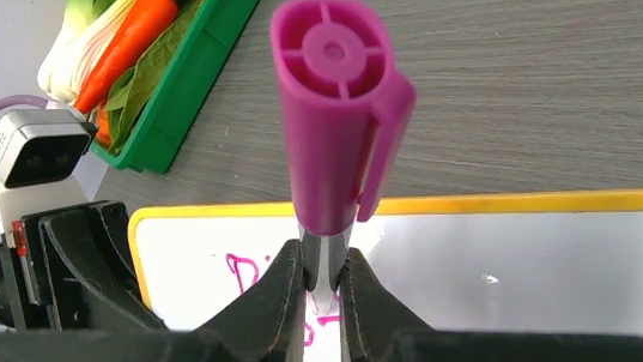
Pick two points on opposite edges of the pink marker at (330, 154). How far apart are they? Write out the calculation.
Physical span ≈ 1.5 cm
Endpoints: (289, 160), (397, 145)
Apparent span = sqrt((397 - 289)^2 + (160 - 145)^2) = 109 px
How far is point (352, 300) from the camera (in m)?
0.10
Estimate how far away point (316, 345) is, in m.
0.21
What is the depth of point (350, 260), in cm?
12.5
